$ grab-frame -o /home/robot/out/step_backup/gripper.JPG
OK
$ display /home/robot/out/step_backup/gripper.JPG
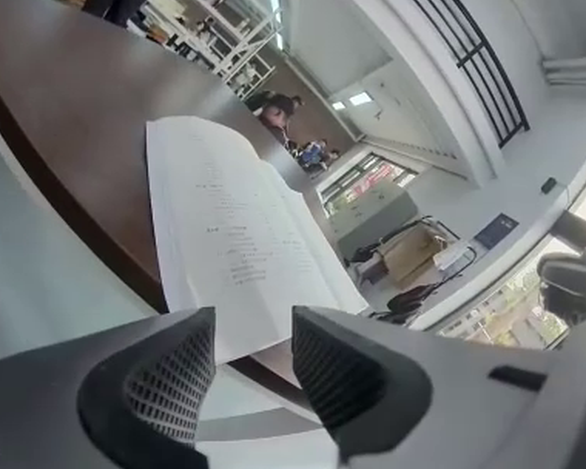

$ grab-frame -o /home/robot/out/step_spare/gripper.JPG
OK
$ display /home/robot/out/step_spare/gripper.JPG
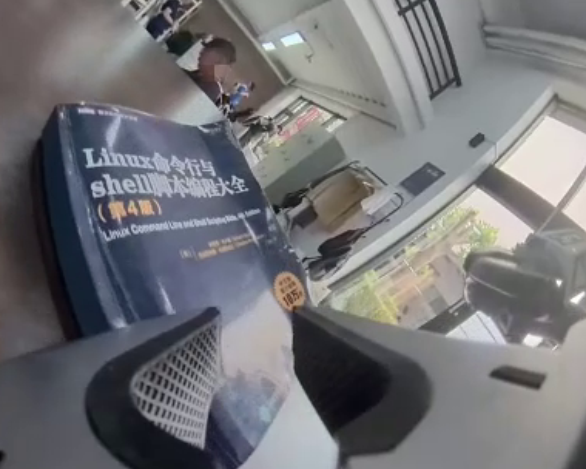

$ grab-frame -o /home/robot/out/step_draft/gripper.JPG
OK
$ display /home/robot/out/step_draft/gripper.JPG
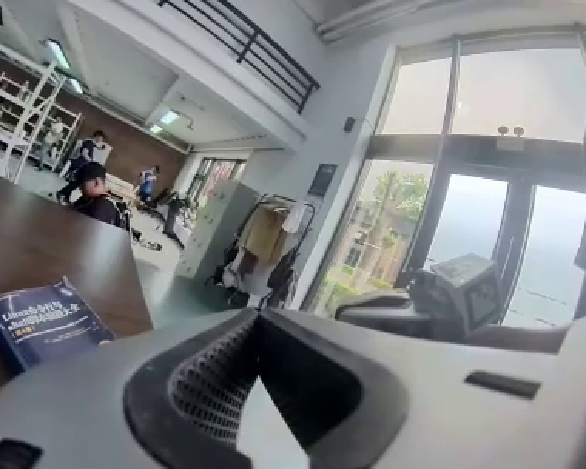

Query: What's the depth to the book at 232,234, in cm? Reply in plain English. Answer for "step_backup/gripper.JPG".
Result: The camera is 17.8 centimetres from the book at 232,234.
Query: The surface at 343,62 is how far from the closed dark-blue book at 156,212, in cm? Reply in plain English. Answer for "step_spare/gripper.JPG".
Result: That's roughly 432.5 centimetres.
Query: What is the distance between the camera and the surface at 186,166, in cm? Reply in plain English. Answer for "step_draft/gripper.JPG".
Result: It's 547.6 centimetres away.
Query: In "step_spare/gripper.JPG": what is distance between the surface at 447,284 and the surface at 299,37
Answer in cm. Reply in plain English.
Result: Close to 409.0 centimetres.
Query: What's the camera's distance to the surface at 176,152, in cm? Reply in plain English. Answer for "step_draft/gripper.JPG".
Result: I'd say 523.4 centimetres.
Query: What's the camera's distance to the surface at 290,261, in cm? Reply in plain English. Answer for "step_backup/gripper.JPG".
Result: Depth: 20.2 centimetres.
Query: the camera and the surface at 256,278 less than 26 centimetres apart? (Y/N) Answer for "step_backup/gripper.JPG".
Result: Y
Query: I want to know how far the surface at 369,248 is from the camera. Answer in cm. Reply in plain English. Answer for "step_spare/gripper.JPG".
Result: I'd estimate 255.7 centimetres.
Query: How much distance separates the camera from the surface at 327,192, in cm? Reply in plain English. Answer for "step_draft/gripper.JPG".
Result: I'd estimate 283.2 centimetres.
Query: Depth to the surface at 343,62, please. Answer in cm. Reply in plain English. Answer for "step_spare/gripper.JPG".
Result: It's 326.7 centimetres away.
